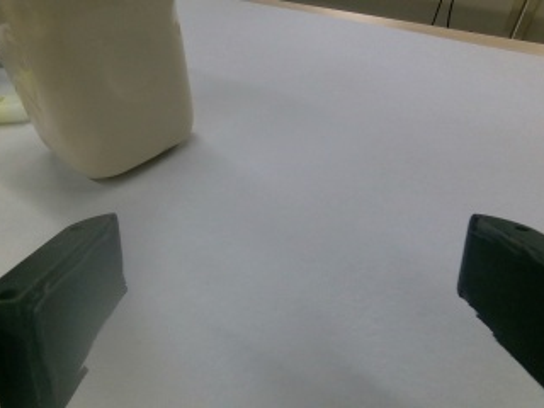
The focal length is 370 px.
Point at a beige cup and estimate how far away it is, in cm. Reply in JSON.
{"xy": [92, 53], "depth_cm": 16.7}
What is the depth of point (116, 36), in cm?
17.0
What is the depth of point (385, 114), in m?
0.26
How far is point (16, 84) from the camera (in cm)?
19.3
